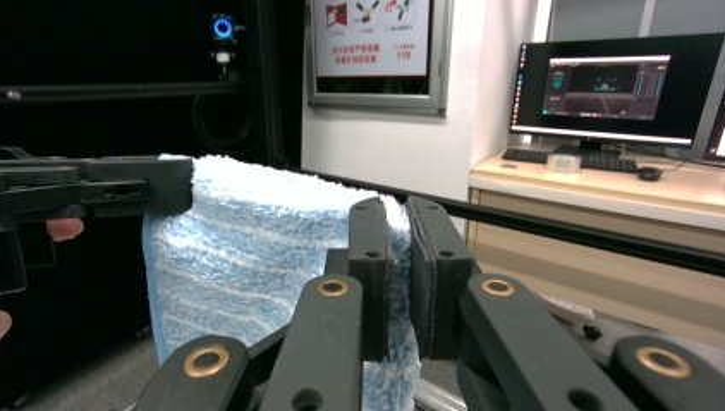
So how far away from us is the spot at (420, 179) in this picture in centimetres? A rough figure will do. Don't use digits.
One hundred forty-one centimetres
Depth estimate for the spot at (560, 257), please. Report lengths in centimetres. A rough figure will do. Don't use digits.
One hundred twenty-four centimetres
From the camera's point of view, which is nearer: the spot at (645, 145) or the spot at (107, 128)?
The spot at (107, 128)
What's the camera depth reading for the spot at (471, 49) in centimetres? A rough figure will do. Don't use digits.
One hundred nineteen centimetres
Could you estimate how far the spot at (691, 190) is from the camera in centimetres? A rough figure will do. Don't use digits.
One hundred six centimetres
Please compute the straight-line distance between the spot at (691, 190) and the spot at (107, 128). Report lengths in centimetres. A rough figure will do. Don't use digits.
One hundred seventy-three centimetres
